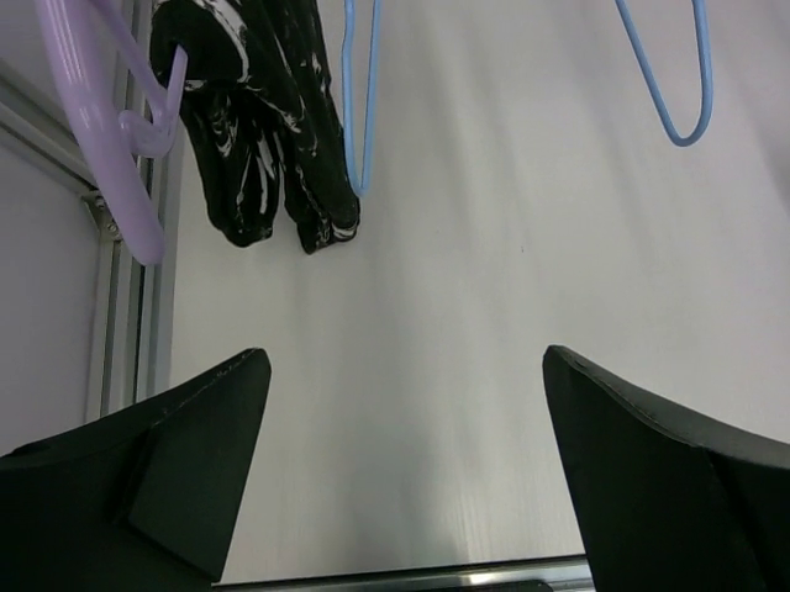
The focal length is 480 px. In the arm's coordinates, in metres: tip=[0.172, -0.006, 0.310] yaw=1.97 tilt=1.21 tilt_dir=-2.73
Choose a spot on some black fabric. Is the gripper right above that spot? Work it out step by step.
Black fabric: at (259, 116)
Spot straight below the gripper: (424, 428)
Offset right in the image: about -0.096 m
Offset up in the image: about 0.174 m
Image right, in the arm's axes = (cos(yaw), sin(yaw)) = (cos(1.97), sin(1.97)) = (-0.389, 0.921)
Image up, in the arm's axes = (-sin(yaw), cos(yaw)) = (-0.921, -0.389)
Move = offset right * image right + offset up * image up = -0.096 * (-0.389, 0.921) + 0.174 * (-0.921, -0.389) = (-0.123, -0.156) m
New position = tip + move = (0.172, -0.006) + (-0.123, -0.156) = (0.049, -0.162) m
Length of the move = sqrt((-0.123)^2 + (-0.156)^2) = 0.199 m
Lined up (within 0.02 m)? 0.199 >= 0.02, so no
